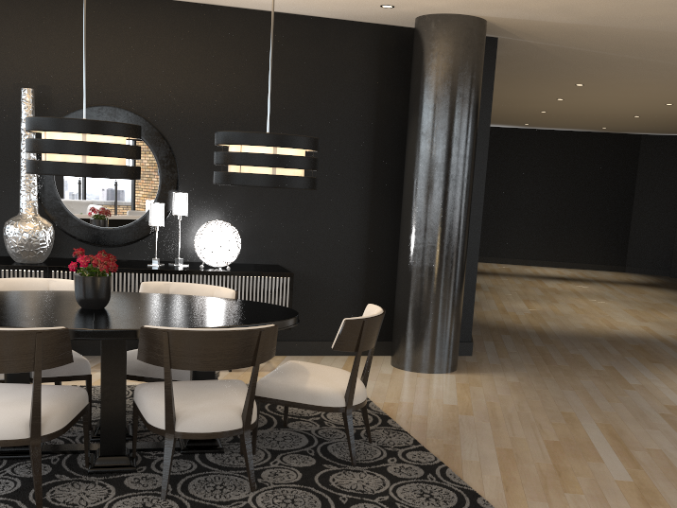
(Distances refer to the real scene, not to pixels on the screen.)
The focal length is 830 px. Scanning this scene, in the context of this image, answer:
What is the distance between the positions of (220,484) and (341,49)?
409 cm

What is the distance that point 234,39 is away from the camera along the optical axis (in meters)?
6.65

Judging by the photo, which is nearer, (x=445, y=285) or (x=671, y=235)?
(x=445, y=285)

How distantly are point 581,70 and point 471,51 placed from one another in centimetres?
284

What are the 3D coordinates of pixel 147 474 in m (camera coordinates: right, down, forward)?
(-0.93, 1.07, 3.97)

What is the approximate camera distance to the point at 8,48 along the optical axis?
6233 mm

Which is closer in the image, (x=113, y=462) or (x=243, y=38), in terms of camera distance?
(x=113, y=462)

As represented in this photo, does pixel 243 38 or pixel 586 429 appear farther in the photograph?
pixel 243 38

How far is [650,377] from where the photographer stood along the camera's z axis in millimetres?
6950

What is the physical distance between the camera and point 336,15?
6735 mm

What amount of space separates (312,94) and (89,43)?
1.73 meters

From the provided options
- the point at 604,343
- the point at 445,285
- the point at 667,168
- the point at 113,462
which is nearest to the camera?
the point at 113,462

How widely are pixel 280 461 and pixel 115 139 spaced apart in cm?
179

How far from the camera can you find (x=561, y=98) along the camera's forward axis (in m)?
11.5

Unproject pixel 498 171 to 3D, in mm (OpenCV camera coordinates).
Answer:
(3241, -1643, 17119)

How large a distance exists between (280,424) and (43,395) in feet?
5.26

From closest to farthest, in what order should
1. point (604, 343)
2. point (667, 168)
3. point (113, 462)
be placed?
point (113, 462) → point (604, 343) → point (667, 168)

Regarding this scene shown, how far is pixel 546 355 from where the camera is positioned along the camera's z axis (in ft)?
25.2

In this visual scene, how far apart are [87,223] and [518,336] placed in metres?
4.50

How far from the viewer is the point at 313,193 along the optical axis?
693 centimetres

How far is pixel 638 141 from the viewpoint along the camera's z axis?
16.8 m

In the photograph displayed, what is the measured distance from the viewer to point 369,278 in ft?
23.4

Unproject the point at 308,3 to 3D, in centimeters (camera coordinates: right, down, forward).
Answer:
(-22, -182, 634)
